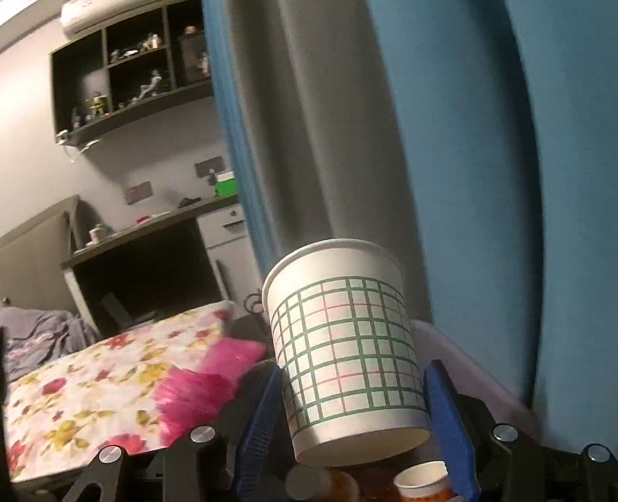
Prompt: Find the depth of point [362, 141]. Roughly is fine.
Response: Around 0.32 m.

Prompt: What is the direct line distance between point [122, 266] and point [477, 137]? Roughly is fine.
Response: Around 1.77 m.

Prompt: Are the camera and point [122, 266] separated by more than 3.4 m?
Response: No.

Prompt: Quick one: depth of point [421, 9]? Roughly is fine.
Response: Around 0.18 m.

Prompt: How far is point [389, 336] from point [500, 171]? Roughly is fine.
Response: Around 0.14 m.

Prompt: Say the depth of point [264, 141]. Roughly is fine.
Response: Around 0.42 m.

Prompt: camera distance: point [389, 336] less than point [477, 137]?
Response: Yes.

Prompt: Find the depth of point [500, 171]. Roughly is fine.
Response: Around 0.18 m.

